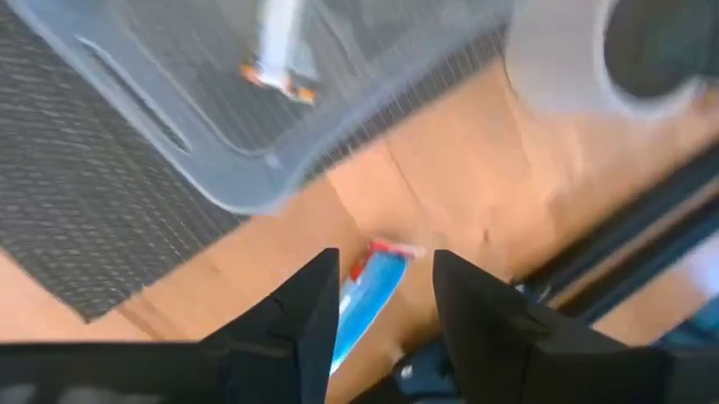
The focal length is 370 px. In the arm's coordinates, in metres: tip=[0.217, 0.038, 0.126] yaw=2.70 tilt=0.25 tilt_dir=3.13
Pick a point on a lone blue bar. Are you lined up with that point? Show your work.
Lone blue bar: pixel (369, 294)
Where the gripper would land: (328, 178)
Error right in the image ≈ 0.026 m
Error up in the image ≈ -0.080 m
Image right, in the arm's axes = (cos(yaw), sin(yaw)) = (cos(2.70), sin(2.70)) = (-0.904, 0.427)
Image up, in the arm's axes = (-sin(yaw), cos(yaw)) = (-0.427, -0.904)
Move = error right × image right + error up × image up = 0.026 × (-0.904, 0.427) + (-0.080) × (-0.427, -0.904) = (0.011, 0.083) m
New position = tip + move = (0.217, 0.038) + (0.011, 0.083) = (0.228, 0.121) m
Length of the move = √(0.011² + 0.083²) = 0.084 m
Lined up (within 0.02 m)? 0.084 ≥ 0.02, so no
